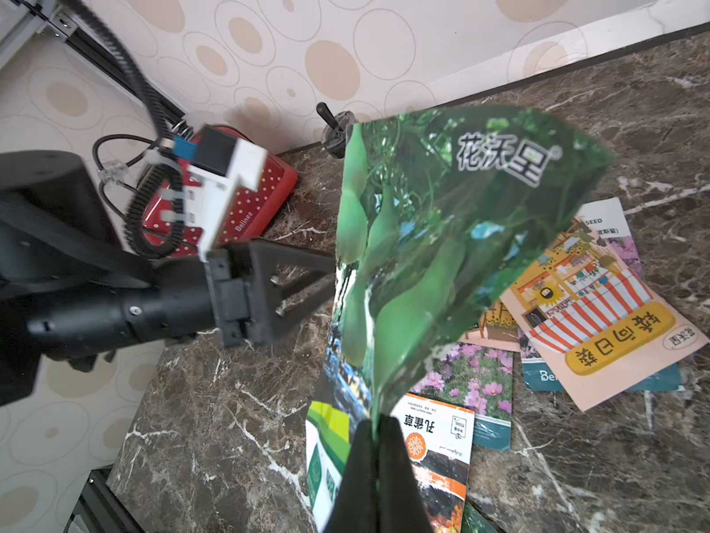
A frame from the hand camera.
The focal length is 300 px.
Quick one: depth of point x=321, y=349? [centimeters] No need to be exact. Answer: 43cm.
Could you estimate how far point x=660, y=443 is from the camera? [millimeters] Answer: 210mm.
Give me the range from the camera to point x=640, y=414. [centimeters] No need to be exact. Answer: 22cm.
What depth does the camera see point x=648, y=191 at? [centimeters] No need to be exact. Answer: 28cm.
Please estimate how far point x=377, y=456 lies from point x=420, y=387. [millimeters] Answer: 267mm.
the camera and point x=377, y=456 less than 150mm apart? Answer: Yes.
